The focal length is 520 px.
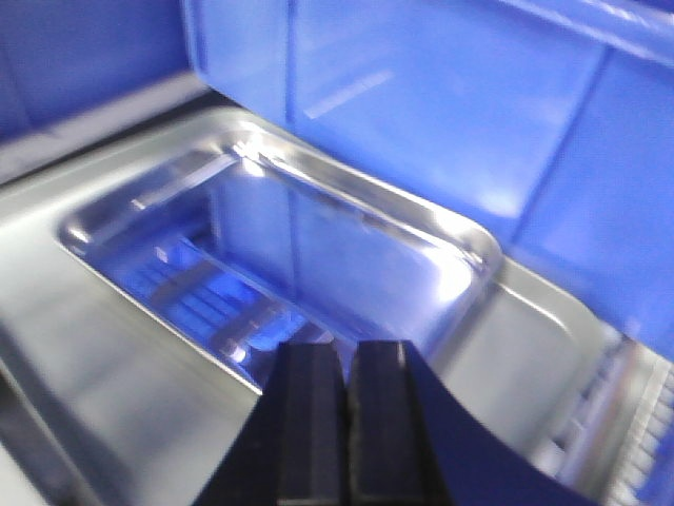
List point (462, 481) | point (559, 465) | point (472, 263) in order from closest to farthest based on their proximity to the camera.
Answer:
point (462, 481), point (559, 465), point (472, 263)

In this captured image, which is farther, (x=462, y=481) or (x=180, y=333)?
(x=180, y=333)

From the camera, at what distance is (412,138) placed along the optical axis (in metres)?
0.366

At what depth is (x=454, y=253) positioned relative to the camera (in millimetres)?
367

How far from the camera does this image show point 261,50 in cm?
41.6

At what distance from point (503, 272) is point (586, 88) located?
130 mm

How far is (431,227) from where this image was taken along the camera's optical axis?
37.5 centimetres

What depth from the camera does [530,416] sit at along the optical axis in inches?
11.25

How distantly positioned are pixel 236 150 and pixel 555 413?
31.5 centimetres

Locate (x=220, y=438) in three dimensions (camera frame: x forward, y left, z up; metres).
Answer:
(0.264, 0.059, -0.102)

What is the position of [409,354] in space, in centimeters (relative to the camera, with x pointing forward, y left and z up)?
(10.2, -1.4, -2.3)

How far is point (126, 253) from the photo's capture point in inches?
14.15

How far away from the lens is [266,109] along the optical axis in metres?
0.450

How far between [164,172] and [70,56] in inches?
5.69

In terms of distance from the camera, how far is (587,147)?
0.292 m

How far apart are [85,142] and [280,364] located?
0.399 m

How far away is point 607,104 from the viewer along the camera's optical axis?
275 mm

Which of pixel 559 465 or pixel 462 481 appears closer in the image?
pixel 462 481

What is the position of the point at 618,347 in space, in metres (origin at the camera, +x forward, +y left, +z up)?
(0.317, -0.169, -0.068)

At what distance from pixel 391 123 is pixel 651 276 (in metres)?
0.188

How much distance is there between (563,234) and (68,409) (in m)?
0.295

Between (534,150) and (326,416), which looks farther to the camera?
(534,150)

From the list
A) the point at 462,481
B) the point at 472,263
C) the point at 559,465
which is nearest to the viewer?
the point at 462,481
